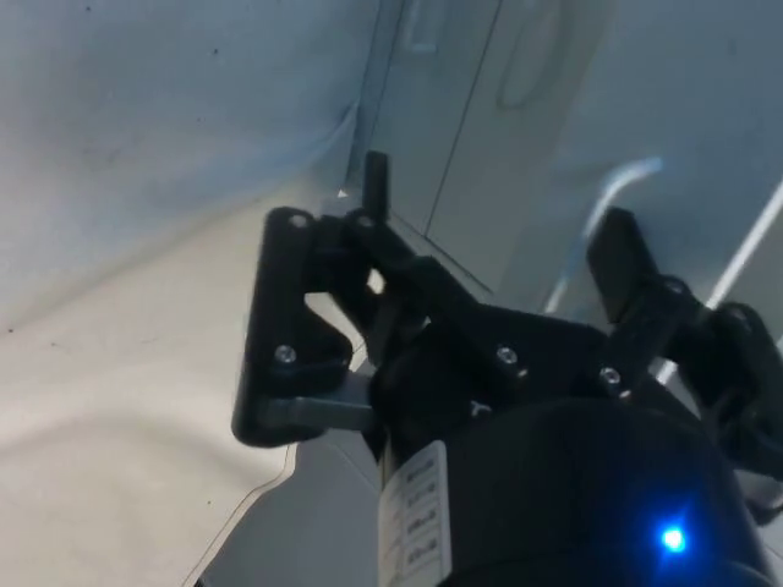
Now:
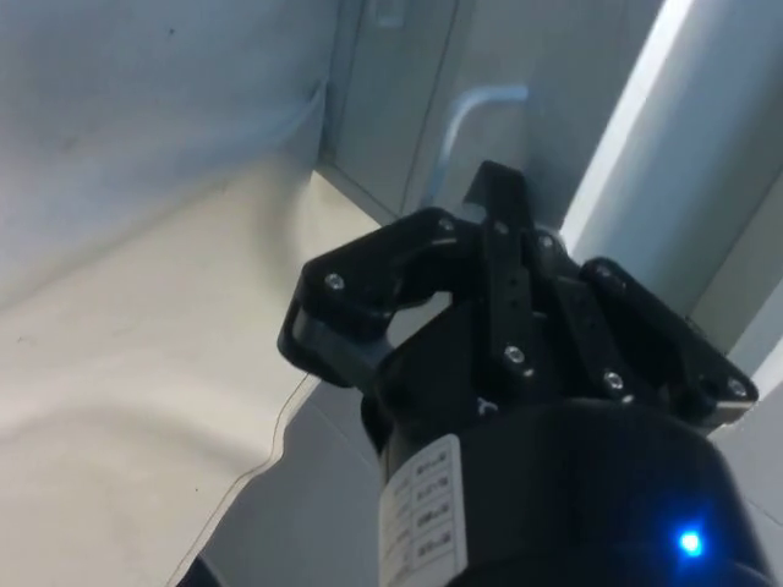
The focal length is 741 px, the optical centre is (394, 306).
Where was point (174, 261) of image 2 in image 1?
[203, 274]
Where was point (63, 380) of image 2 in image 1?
[89, 388]
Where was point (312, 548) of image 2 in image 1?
[313, 568]
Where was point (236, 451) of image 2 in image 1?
[249, 465]
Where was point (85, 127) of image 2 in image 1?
[128, 141]
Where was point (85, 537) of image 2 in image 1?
[98, 546]
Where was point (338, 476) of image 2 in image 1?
[341, 495]
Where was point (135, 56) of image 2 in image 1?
[180, 75]
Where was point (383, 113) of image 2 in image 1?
[413, 135]
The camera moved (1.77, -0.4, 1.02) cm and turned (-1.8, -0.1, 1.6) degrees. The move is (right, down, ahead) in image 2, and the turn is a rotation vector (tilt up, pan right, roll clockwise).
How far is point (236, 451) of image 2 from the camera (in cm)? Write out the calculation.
Match in image 1: (249, 465)
Lens distortion: small
With the camera's turn undone = (249, 465) rotated by (1.8, 0.1, -1.6) degrees = (255, 445)
Shift in x = 255 - 236 = 19 px
Pixels from centre = 255 - 394 = -139 px
Depth = (focal length * move right - pixels from centre * move ahead) / shift = (741 * 1.77 - (-139) * 1.02) / 19 = (1311.57 - (-141.78)) / 19 = 1453.35 / 19 = 76.5 cm
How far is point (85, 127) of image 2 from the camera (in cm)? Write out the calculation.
Match in image 1: (128, 141)
Lens distortion: small
With the camera's turn undone = (128, 141) rotated by (1.8, 0.1, -1.6) degrees = (123, 124)
Shift in x = 123 - 85 = 38 px
Pixels from centre = 123 - 394 = -271 px
Depth = (focal length * move right - pixels from centre * move ahead) / shift = (741 * 1.77 - (-271) * 1.02) / 38 = (1311.57 - (-276.42)) / 38 = 1587.99 / 38 = 41.8 cm
